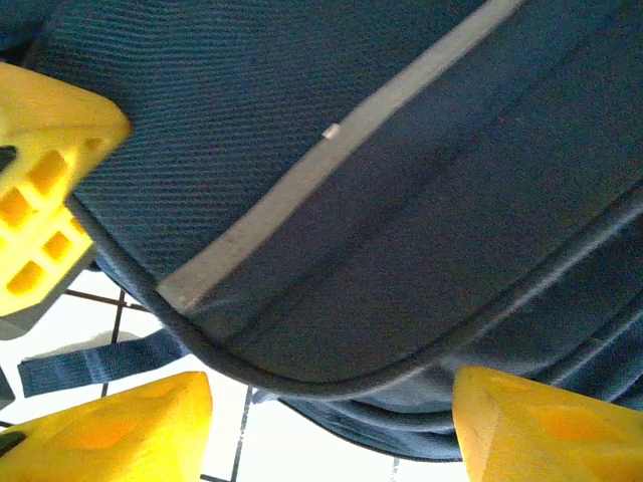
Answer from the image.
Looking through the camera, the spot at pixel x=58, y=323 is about 27cm away.
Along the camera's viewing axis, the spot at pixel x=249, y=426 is 26cm out.
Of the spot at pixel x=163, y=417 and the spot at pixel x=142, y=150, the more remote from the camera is the spot at pixel x=142, y=150.
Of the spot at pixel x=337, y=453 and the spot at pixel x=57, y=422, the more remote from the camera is the spot at pixel x=337, y=453.
